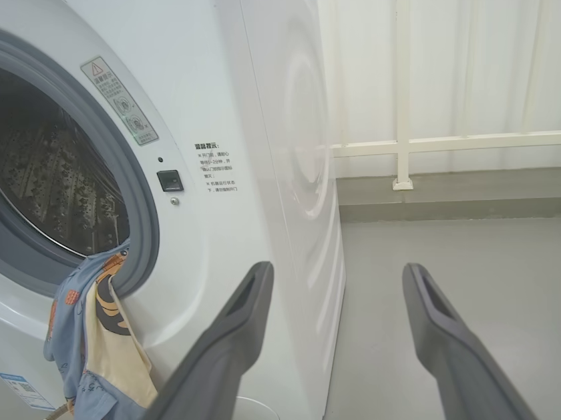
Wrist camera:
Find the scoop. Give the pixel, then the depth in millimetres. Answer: I can't find the scoop in this picture.
Estimate how far from the lens the spot at pixel <168, 45> is. Answer in a sentence. Answer: In this image, the depth of the spot at pixel <168, 45> is roughly 275 mm.
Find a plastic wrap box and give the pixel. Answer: This image doesn't seem to have a plastic wrap box in it.
Locate the white railing with one point. Answer: <503, 140>
Along the optical axis, what's the offset from the spot at pixel <464, 400> to the spot at pixel <515, 102>? Answer in a sentence. Answer: The extra depth of the spot at pixel <515, 102> over the spot at pixel <464, 400> is 1000 mm.
